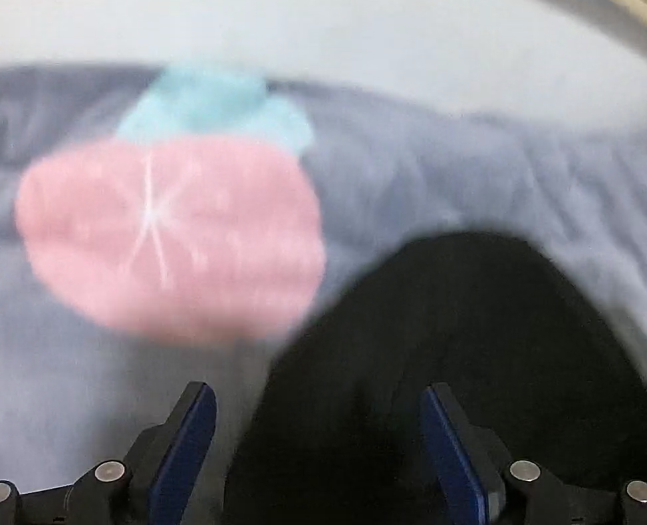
[INFO] closer to camera (point (127, 338) vs point (74, 33)): Point (127, 338).
[INFO] distance from camera to point (545, 497): 63 millimeters.
[INFO] distance camera to point (311, 27): 373 millimeters.
